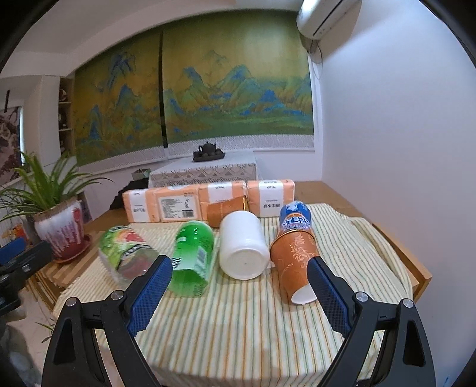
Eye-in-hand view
Loading items starting from the right side of the image, is the orange paper cup loaded before or after the green bottle @ (193, 253)?
before

If a spotlight sweeping sideways lit the orange paper cup first and then the green bottle @ (193, 253), which way was it moving, right or left?
left

